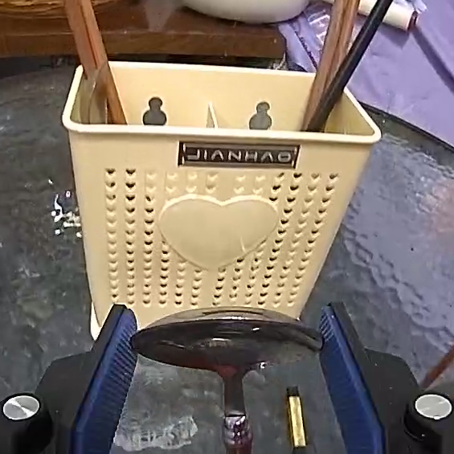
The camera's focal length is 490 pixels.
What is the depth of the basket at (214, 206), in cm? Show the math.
Physical span ~ 13.1 cm
Opposite edges: (77, 194), (352, 194)
Apparent span = 352 - 77 = 275 px
Distance = focal length * physical span / apparent span = 490 * 13.1 / 275 = 23.3 cm
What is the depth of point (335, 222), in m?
0.25
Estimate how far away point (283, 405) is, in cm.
27.2
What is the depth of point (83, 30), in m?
0.23
